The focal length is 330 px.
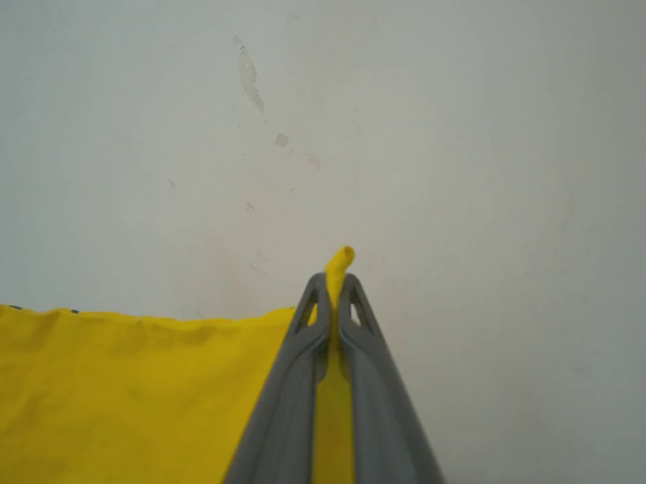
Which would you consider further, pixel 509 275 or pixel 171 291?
pixel 171 291

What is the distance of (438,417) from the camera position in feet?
1.59

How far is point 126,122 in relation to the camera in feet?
1.59

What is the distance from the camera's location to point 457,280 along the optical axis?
41.4 cm

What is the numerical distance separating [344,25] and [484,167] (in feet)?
0.70

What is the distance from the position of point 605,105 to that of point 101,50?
2.015ft

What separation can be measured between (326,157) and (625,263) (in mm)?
362

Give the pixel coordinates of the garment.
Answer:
(75, 383)

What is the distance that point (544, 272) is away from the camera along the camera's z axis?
1.243ft

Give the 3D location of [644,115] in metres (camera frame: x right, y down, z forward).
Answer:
(0.299, -0.118, 0.285)

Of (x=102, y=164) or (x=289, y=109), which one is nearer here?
(x=289, y=109)

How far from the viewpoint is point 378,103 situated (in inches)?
14.52

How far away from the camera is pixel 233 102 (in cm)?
42.3

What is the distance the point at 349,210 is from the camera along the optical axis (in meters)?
0.41

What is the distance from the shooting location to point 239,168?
44.0cm

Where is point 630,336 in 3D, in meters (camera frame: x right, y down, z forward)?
(0.369, 0.114, 0.374)

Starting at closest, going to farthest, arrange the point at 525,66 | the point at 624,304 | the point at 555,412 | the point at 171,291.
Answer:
the point at 525,66, the point at 624,304, the point at 555,412, the point at 171,291

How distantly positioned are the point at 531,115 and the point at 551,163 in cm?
5.3
